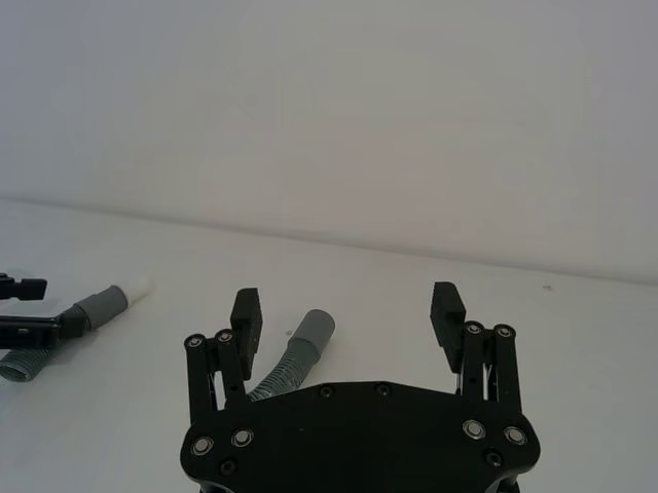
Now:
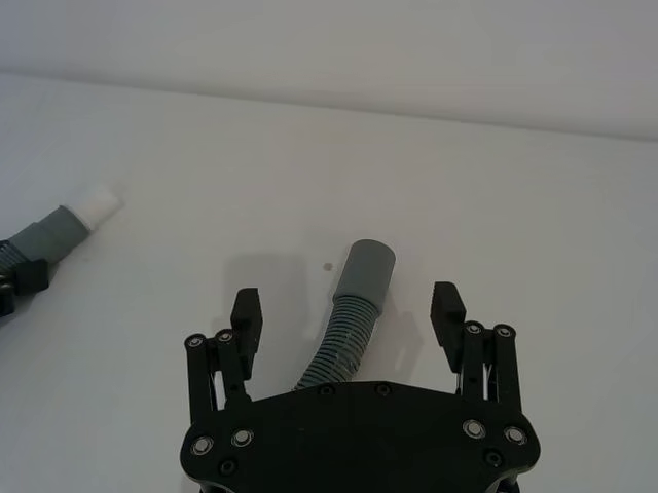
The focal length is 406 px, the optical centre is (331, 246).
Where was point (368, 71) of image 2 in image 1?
[332, 221]
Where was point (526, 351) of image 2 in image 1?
hidden
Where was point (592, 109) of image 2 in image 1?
[481, 251]
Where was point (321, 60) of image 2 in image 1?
[301, 213]
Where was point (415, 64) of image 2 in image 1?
[362, 218]
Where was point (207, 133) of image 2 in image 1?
[217, 253]
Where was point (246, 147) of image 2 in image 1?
[243, 263]
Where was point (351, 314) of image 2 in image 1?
[297, 349]
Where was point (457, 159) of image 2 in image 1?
[388, 278]
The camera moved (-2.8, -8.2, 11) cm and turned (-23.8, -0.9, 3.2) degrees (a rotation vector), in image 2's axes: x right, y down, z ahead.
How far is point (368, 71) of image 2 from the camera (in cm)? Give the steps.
In image 1: (332, 221)
Lens distortion: small
With the camera's turn undone = (332, 221) rotated by (23.8, 0.9, -3.2) degrees = (332, 36)
Shift in x = 332 - 368 = -36 px
Pixels from centre = 332 - 331 = 1 px
Depth = (focal length * move right - pixels from centre * move ahead) / shift = (406 * (-2.8) - 1 * 11) / (-36) = (-1136.8 - 11) / (-36) = -1147.8 / (-36) = 31.9 cm
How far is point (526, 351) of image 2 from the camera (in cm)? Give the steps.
In image 1: hidden, so can't triangulate
Estimated depth ≈ 21.9 cm
